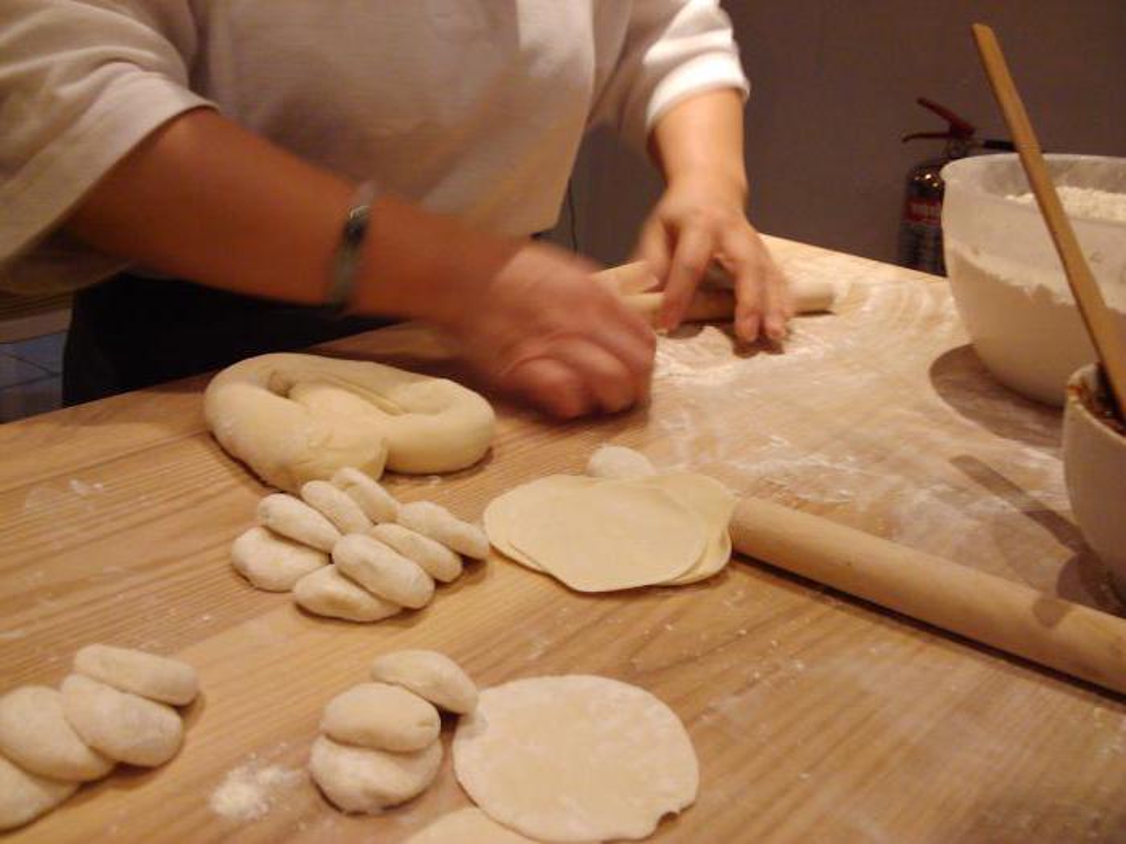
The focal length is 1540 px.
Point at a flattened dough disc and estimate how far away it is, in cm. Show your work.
Location: (610, 536)
Edge pixels: (509, 534), (706, 539)
Size in the image = sqrt((706 - 509)**2 + (539 - 534)**2) = 197 px
Real size ~ 12.9 cm
Distance = focal length * real size / size in the image = 1540 * 12.9 / 197 = 100.8 cm
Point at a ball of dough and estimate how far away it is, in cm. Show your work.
Location: (343, 418)
Edge pixels: (205, 409), (491, 428)
Size in the image = sqrt((491 - 205)**2 + (428 - 409)**2) = 287 px
Real size ~ 19.9 cm
Distance = focal length * real size / size in the image = 1540 * 19.9 / 287 = 106.8 cm
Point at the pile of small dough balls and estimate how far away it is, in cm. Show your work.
Location: (354, 549)
Edge pixels: (235, 545), (486, 552)
Size in the image = sqrt((486 - 235)**2 + (552 - 545)**2) = 251 px
Real size ~ 15.6 cm
Distance = focal length * real size / size in the image = 1540 * 15.6 / 251 = 95.7 cm
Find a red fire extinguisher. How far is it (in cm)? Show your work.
Location: (933, 190)
Edge pixels: (911, 267), (956, 114)
Size in the image = sqrt((956 - 911)**2 + (267 - 114)**2) = 159 px
Real size ~ 24.4 cm
Distance = focal length * real size / size in the image = 1540 * 24.4 / 159 = 236.3 cm
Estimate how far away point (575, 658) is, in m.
0.916
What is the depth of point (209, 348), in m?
1.286
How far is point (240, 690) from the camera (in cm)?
87.6
